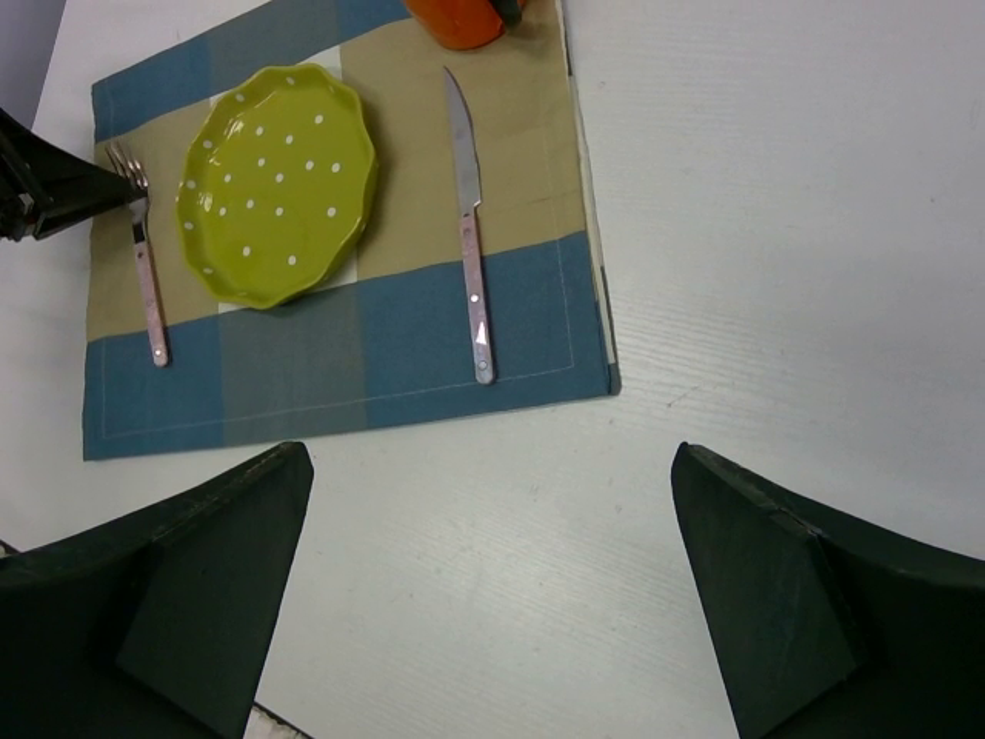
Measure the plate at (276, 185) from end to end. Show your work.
Real span ≈ 19.4 cm
Edges: (247, 306), (308, 63)
Span in the image = √((308 - 247)² + (306 - 63)²) = 251 px
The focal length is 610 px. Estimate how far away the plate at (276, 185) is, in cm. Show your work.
Distance = focal length · real span / span in the image = 610 · 19.4 / 251 = 47.1 cm
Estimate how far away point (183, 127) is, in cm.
53.6
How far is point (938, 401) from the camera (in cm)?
30.1
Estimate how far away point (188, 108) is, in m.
0.537
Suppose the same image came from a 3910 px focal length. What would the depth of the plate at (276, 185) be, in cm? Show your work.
Distance = focal length · real span / span in the image = 3910 · 19.4 / 251 = 302.2 cm
